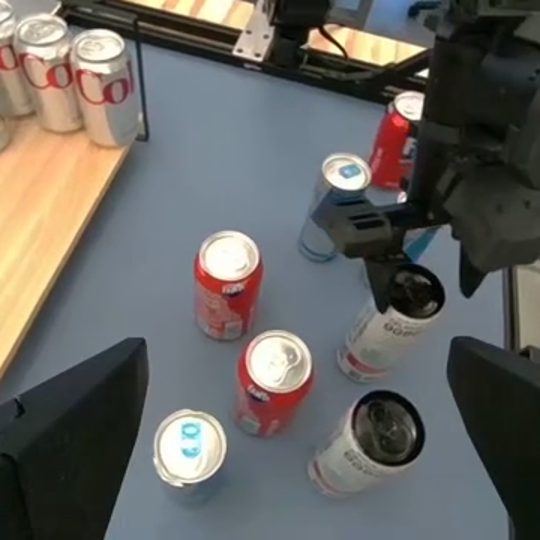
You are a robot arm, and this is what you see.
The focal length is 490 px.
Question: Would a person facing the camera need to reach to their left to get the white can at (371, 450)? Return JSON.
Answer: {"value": "yes"}

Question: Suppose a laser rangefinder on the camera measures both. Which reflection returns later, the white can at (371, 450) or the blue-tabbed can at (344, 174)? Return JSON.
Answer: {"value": "the blue-tabbed can"}

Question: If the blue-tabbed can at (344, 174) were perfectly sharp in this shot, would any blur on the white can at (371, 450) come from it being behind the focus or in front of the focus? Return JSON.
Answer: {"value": "in front of the focus"}

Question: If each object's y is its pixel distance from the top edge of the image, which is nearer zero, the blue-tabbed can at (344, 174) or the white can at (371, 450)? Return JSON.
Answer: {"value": "the blue-tabbed can"}

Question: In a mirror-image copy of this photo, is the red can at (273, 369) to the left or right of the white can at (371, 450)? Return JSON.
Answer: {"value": "right"}

